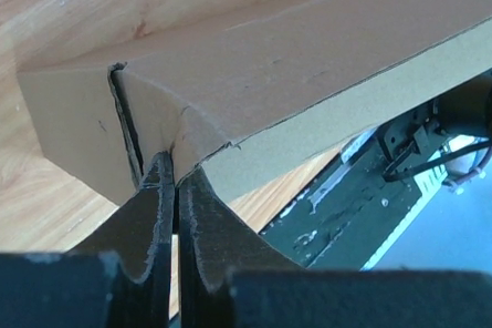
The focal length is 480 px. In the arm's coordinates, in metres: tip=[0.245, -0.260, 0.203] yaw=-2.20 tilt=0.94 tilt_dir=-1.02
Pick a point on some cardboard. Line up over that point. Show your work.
Cardboard: at (249, 88)
Spot straight below the gripper: (132, 148)
Offset right in the picture ≈ 0.016 m
Offset up in the picture ≈ 0.024 m
Picture right, in the arm's axes = (cos(yaw), sin(yaw)) = (cos(-2.20), sin(-2.20)) = (-0.589, -0.808)
Picture up, in the arm's axes = (-sin(yaw), cos(yaw)) = (0.808, -0.589)
Move = offset right × picture right + offset up × picture up = 0.016 × (-0.589, -0.808) + 0.024 × (0.808, -0.589) = (0.010, -0.027) m
Target = tip + move = (0.245, -0.260) + (0.010, -0.027) = (0.255, -0.287) m
Length of the move = √(0.010² + (-0.027)²) = 0.029 m
Lined up before the move (within 0.02 m)? 0.029 ≥ 0.02, so no
